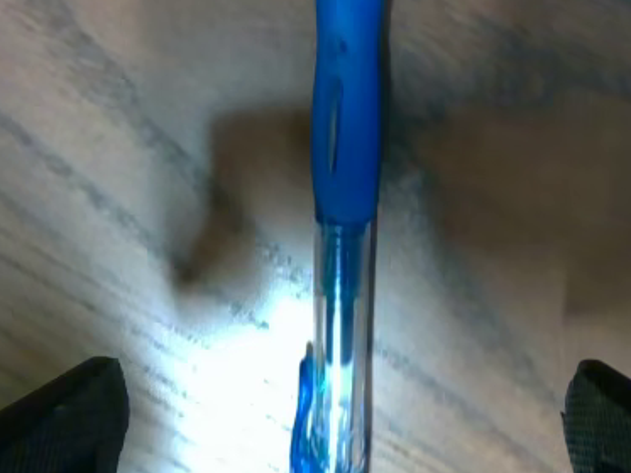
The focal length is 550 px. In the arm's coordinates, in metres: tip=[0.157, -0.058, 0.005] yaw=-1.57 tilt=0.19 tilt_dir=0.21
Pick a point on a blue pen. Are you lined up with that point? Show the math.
Blue pen: at (330, 441)
Spot straight below the gripper: (338, 350)
Error right in the picture ≈ -0.001 m
Error up in the picture ≈ -0.020 m
Picture right, in the arm's axes = (cos(yaw), sin(yaw)) = (cos(-1.57), sin(-1.57)) = (0.001, -1.000)
Picture up, in the arm's axes = (-sin(yaw), cos(yaw)) = (1.000, 0.001)
Move = error right × picture right + error up × picture up = -0.001 × (0.001, -1.000) + (-0.020) × (1.000, 0.001) = (-0.020, 0.001) m
Goal = tip + move = (0.157, -0.058) + (-0.020, 0.001) = (0.137, -0.057) m
Distance to move = √((-0.020)² + 0.001²) = 0.02002 m
Lined up (within 0.02 m)? 0.02002 ≥ 0.02, so no
